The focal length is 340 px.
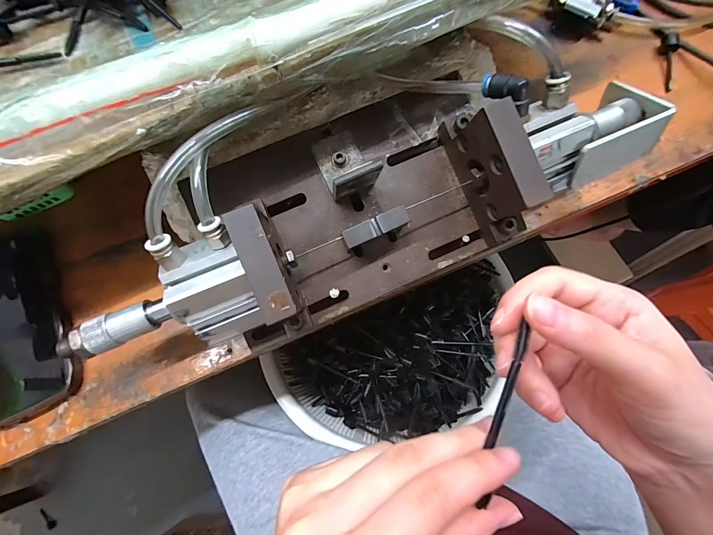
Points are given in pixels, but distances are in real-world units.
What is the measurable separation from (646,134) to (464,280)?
243 mm

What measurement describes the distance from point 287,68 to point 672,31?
43.2 centimetres

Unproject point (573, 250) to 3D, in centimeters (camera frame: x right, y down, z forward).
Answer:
(61.6, -4.7, 95.4)

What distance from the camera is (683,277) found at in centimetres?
113.0

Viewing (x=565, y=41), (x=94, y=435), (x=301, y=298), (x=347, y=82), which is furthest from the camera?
(x=94, y=435)

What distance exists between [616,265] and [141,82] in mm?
1054

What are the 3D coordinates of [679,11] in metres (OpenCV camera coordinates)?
(0.355, -0.282, 0.368)

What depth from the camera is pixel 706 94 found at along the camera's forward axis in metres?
0.337

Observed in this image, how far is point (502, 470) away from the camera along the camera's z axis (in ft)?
0.440

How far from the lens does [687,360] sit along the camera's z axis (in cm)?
14.8

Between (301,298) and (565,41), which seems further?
(565,41)

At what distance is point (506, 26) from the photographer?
0.223 meters

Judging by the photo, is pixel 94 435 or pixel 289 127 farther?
pixel 94 435

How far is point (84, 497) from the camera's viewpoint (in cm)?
84.3

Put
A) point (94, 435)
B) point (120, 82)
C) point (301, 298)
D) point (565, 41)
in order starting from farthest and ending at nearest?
1. point (94, 435)
2. point (565, 41)
3. point (301, 298)
4. point (120, 82)

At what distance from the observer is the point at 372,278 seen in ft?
0.893

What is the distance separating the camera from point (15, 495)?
2.674ft

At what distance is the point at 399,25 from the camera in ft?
0.669

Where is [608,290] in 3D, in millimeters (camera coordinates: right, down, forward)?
(127, 11, 169)

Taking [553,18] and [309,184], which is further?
[553,18]

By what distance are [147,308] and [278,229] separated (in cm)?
10.6

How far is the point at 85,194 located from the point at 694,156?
0.590 metres

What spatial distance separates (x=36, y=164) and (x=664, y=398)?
0.322 metres
